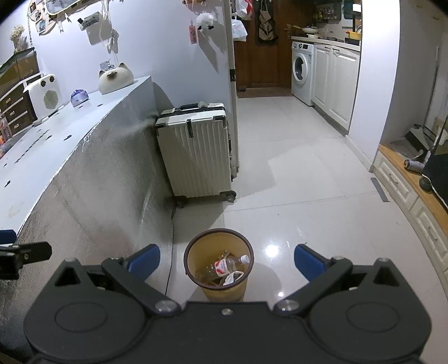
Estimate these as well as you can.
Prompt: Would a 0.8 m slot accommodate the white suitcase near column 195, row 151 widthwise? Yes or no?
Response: Yes.

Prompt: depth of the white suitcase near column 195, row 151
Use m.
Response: ~1.00 m.

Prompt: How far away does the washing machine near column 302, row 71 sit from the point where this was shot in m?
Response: ~2.17 m.

